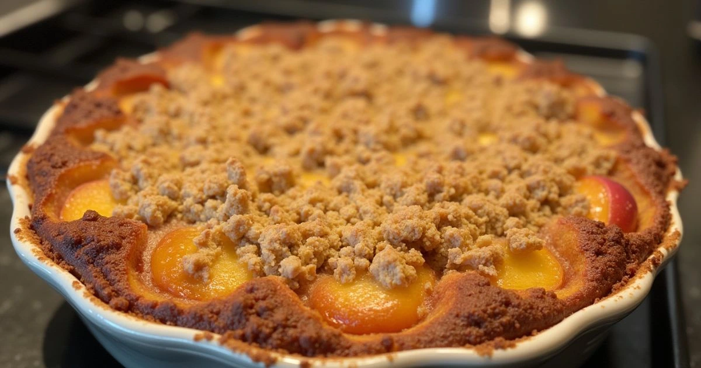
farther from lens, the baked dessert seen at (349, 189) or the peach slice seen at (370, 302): The baked dessert.
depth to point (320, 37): 527mm.
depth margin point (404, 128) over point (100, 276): 84mm.
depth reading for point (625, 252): 355mm.
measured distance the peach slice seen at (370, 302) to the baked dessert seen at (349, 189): 64mm.
